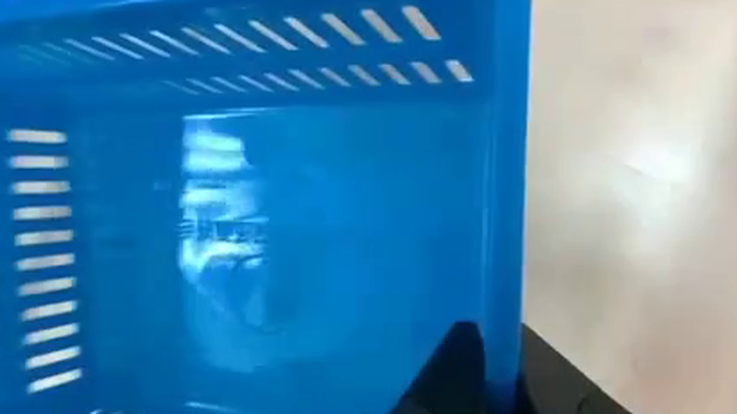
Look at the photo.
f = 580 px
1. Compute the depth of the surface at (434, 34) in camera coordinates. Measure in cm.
11.6 centimetres
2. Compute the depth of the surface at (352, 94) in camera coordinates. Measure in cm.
17.5 centimetres
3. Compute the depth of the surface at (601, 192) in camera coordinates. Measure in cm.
17.7 centimetres
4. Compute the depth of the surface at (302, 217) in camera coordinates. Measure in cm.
19.0 centimetres
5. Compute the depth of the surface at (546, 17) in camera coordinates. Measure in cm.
17.8 centimetres
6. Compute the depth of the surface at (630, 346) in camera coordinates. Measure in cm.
17.7 centimetres
